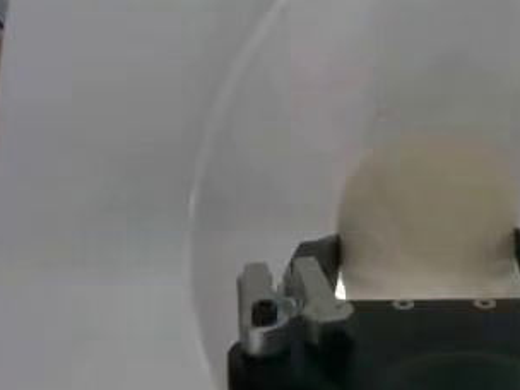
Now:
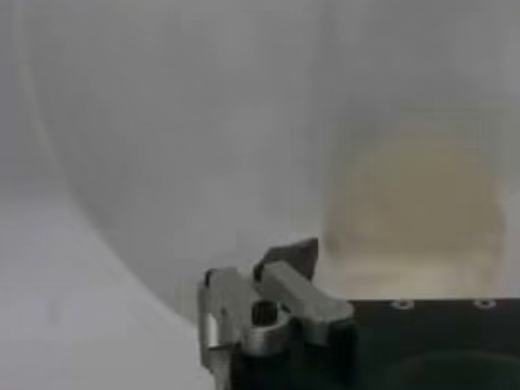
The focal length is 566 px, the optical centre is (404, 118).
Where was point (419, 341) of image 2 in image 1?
on the gripper
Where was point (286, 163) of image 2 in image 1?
hidden
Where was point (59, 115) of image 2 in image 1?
[207, 286]
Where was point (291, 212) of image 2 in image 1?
hidden
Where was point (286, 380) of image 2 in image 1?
on the gripper
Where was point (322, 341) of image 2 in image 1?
on the gripper
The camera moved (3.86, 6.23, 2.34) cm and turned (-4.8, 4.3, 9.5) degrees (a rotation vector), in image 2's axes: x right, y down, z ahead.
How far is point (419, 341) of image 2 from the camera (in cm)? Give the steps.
Match in image 1: it moves with the camera, so can't triangulate
Depth ~ 14.8 cm
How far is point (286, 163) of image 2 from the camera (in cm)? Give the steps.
Match in image 1: hidden, so can't triangulate
Depth ~ 23.8 cm
